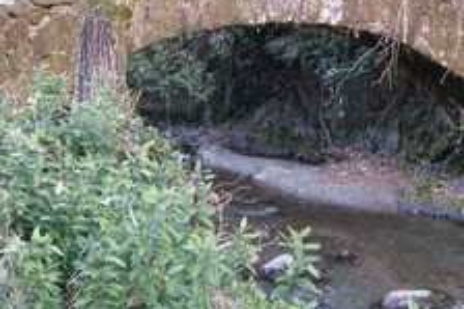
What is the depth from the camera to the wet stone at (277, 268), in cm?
869.5
